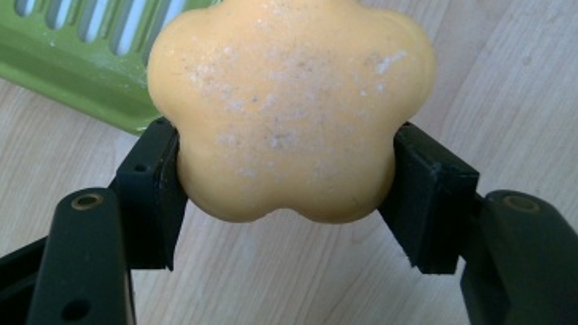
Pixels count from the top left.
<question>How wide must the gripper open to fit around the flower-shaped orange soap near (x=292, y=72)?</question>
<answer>6 cm or so.</answer>
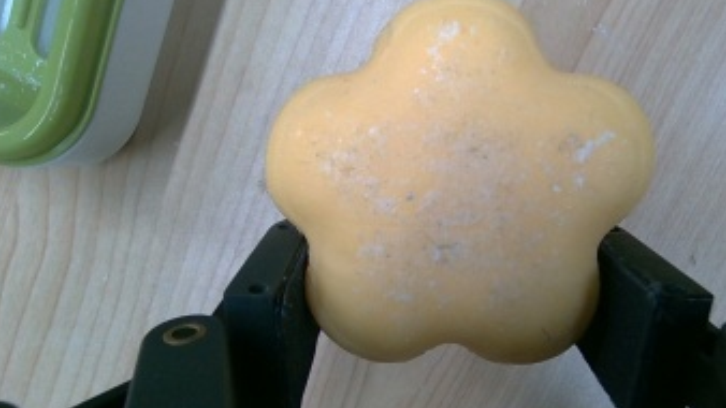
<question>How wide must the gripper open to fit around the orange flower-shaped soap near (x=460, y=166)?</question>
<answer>6 cm or so.</answer>
